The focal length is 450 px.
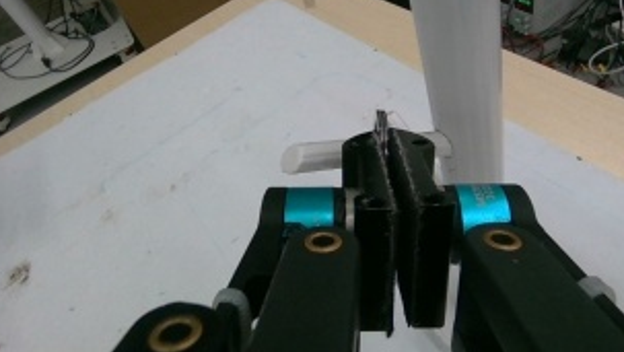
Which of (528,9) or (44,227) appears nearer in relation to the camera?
(44,227)

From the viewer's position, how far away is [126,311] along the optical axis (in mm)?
296

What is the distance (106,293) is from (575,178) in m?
0.309

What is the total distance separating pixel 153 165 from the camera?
0.383 meters

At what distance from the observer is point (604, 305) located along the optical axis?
63mm

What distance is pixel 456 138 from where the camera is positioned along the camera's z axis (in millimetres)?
116

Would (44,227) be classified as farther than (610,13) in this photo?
No

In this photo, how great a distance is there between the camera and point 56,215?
1.243 feet

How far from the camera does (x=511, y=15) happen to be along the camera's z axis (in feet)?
4.229

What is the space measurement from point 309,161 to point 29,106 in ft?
6.851

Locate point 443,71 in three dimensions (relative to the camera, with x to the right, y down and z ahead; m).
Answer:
(0.032, -0.025, 0.105)

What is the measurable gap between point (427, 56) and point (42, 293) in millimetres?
330

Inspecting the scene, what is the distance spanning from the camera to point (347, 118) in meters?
0.349

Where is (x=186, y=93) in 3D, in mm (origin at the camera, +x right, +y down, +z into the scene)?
(-122, -81, 440)

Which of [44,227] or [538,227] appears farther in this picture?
[44,227]

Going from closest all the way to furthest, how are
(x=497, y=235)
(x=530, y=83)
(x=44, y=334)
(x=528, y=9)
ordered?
(x=497, y=235) < (x=44, y=334) < (x=530, y=83) < (x=528, y=9)

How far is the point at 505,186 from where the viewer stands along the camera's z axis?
8.6cm

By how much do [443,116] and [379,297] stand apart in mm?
54

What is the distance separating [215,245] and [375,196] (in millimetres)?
241

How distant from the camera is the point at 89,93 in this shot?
52.3 cm

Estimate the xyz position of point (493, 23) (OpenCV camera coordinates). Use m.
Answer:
(0.040, -0.034, 0.095)

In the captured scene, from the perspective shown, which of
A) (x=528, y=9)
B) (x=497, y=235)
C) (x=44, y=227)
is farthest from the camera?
(x=528, y=9)

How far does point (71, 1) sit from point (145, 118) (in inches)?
76.08
